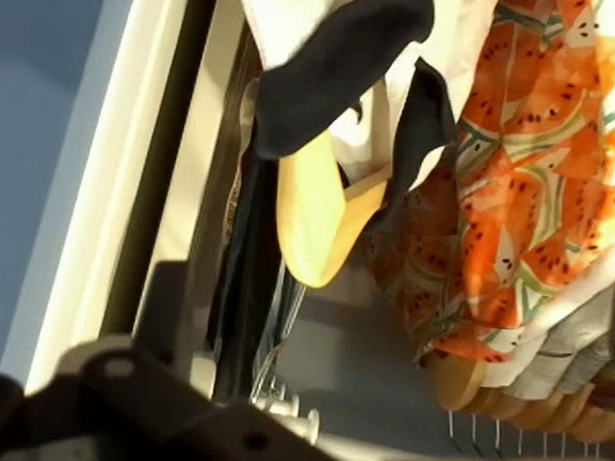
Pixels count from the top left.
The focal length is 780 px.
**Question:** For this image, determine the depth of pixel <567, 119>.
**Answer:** About 64.6 centimetres

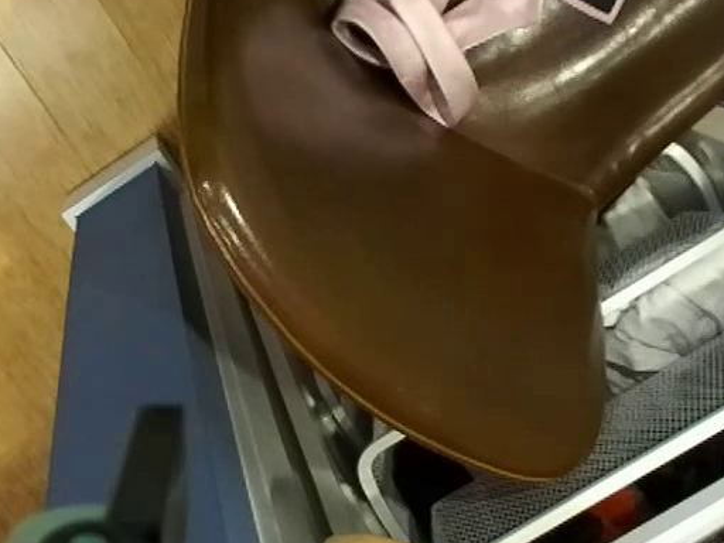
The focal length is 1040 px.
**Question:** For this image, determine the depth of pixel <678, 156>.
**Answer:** About 109.7 centimetres

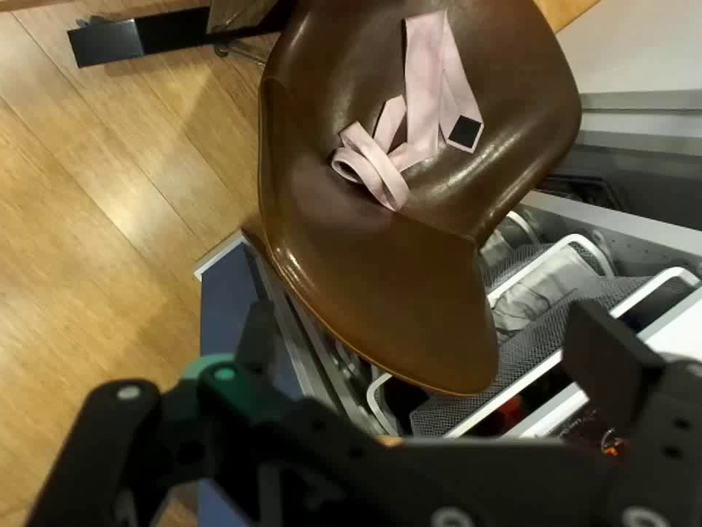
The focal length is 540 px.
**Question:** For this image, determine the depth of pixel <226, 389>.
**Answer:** About 11.1 centimetres

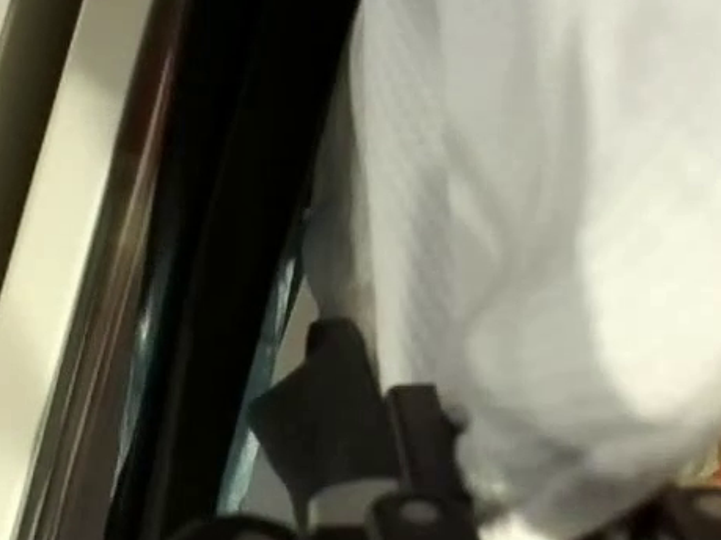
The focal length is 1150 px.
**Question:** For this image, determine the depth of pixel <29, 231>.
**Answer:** About 29.5 centimetres

